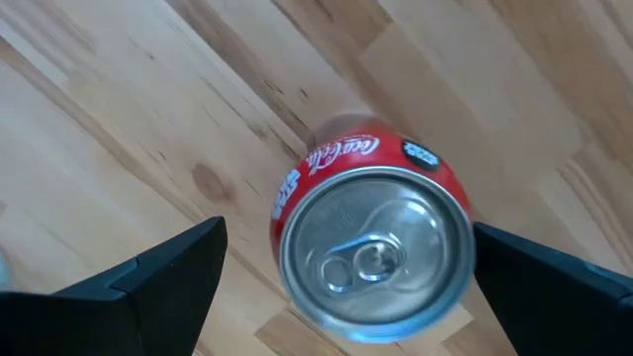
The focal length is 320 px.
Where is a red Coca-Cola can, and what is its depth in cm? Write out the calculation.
Pixel: (371, 237)
Opposite edges: (284, 179), (461, 294)
Span in pixels = √((461 - 284)² + (294 - 179)²) = 211 px
True span ≈ 6.2 cm
Depth = focal length × true span / span in pixels = 320 × 6.2 / 211 = 9.4 cm
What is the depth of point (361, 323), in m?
0.10
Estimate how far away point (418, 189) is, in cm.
8.8
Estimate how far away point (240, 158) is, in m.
0.21
